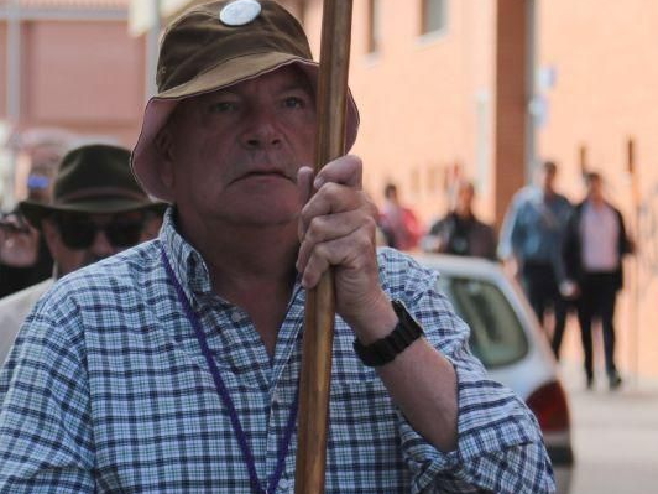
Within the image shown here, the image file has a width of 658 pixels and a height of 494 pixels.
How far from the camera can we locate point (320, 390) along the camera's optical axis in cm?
256

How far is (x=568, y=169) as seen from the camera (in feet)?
80.2

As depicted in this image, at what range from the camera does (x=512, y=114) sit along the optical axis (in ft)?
88.1

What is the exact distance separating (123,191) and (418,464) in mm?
2811

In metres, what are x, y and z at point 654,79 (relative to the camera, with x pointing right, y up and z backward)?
(3.20, 1.64, -21.55)

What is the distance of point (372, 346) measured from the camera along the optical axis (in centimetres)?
274

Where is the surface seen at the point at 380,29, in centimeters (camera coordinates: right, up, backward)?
(78, 332, -3339)

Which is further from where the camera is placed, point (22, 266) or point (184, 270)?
point (22, 266)

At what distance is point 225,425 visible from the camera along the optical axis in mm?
2839

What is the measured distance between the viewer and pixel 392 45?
32.3 meters

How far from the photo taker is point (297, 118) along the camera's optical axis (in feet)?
9.75

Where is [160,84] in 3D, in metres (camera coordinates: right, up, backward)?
(-0.24, 0.23, -3.07)

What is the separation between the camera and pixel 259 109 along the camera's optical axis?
116 inches

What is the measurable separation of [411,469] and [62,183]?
2846 millimetres

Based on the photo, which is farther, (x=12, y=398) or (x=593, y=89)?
(x=593, y=89)

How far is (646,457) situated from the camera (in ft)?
48.0

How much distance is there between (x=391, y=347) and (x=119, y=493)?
0.40 meters

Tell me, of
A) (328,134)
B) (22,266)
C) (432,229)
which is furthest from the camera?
(432,229)

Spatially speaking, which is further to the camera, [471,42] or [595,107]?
[471,42]

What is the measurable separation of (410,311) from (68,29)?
7069cm

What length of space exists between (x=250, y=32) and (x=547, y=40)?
22.4 metres

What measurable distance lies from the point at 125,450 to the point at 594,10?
21.1 meters

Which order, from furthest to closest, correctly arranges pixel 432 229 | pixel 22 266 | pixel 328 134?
pixel 432 229 → pixel 22 266 → pixel 328 134
